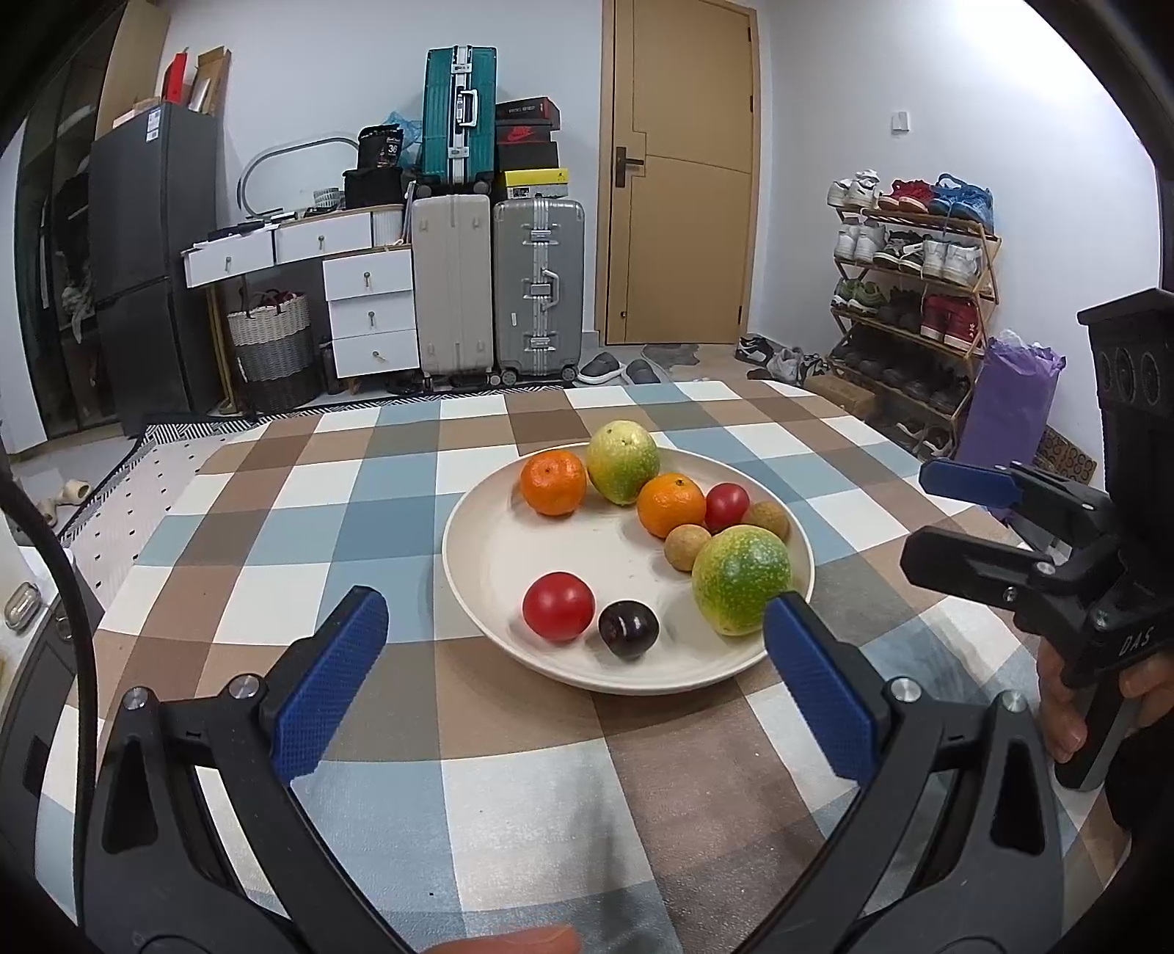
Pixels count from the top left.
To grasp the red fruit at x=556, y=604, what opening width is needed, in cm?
approximately 3.1 centimetres
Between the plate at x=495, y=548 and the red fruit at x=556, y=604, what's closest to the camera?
the red fruit
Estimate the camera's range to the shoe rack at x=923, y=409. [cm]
approximately 119.7 centimetres
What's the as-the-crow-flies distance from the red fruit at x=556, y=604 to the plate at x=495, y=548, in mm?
approximately 76 millimetres
